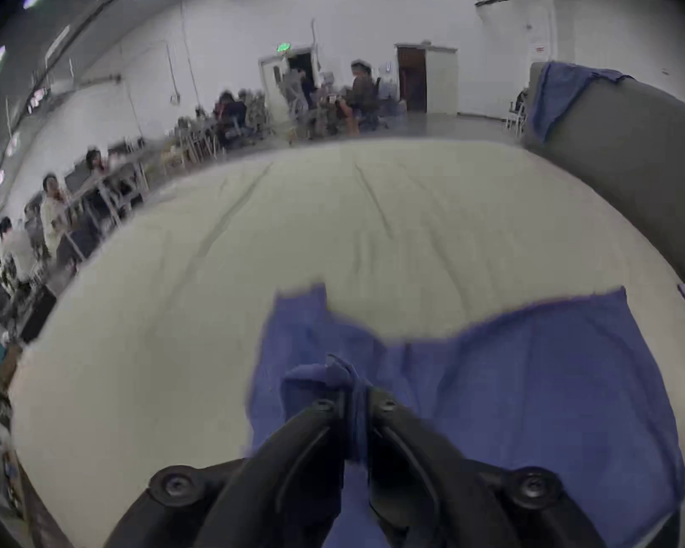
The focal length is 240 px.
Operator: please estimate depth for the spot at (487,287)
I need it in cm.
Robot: About 29.9 cm.
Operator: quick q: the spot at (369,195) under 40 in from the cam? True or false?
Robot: True.
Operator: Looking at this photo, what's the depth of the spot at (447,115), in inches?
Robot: About 208.9 in.
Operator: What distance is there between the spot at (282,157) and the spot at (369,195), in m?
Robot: About 0.596 m.
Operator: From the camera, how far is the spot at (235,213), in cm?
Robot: About 56.3 cm.
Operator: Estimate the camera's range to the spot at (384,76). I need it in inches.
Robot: About 191.7 in.
